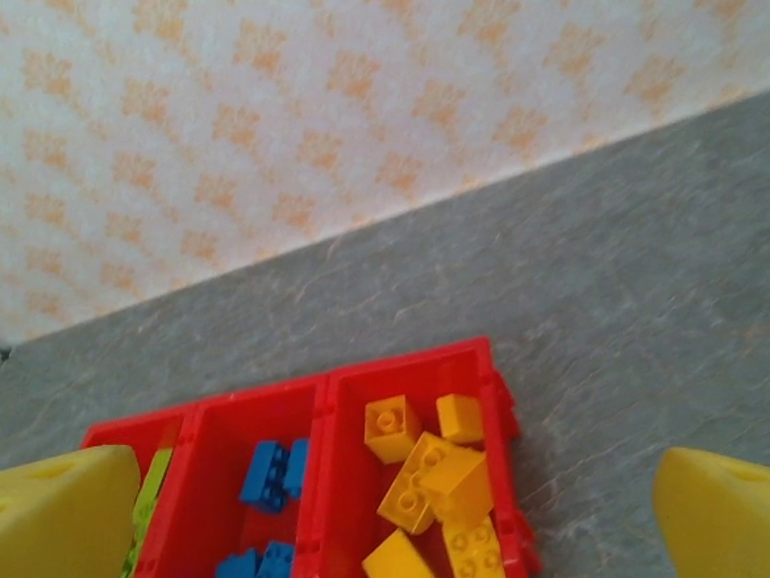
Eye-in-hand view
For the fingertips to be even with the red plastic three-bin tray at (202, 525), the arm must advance eighteen centimetres.
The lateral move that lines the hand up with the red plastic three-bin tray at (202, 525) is fourteen centimetres to the left.
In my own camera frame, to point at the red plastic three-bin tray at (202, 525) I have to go down.
